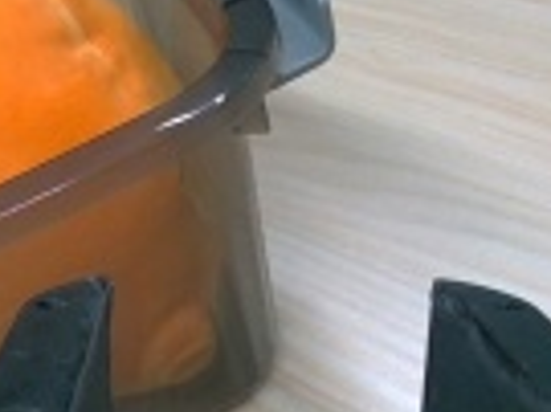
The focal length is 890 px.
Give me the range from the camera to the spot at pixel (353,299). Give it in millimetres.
308
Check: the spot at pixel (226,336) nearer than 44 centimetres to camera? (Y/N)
Y
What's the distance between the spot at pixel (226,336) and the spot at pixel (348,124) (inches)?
5.6
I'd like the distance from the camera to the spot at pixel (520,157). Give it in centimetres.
34.2
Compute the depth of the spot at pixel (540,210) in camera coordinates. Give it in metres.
0.322
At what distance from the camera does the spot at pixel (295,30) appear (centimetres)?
23.7
